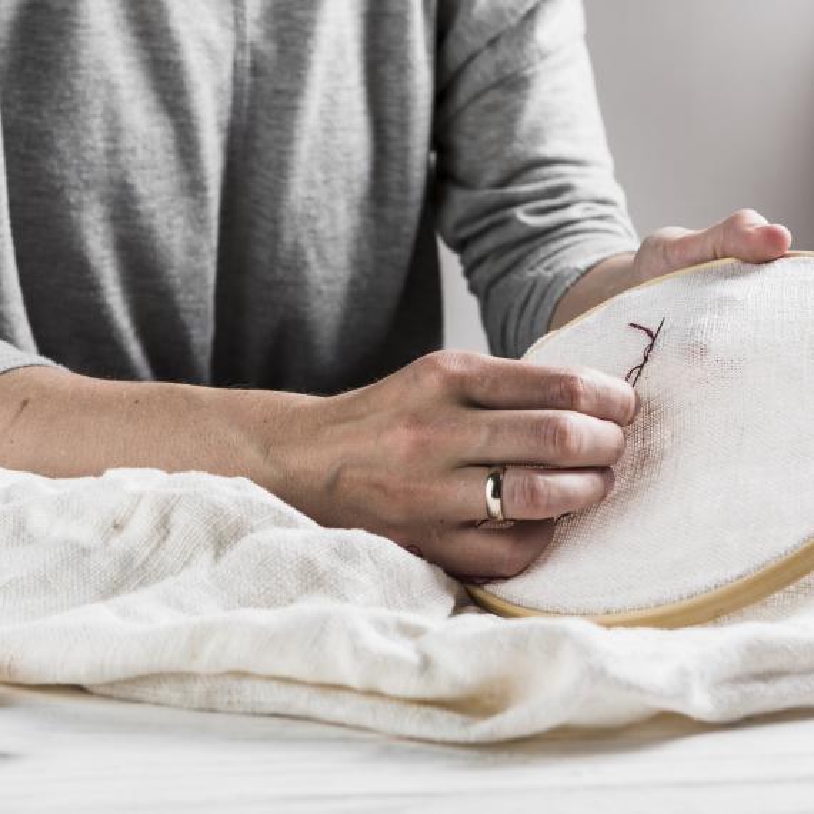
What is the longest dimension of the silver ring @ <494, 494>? 2 cm
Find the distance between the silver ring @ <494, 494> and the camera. 70 cm
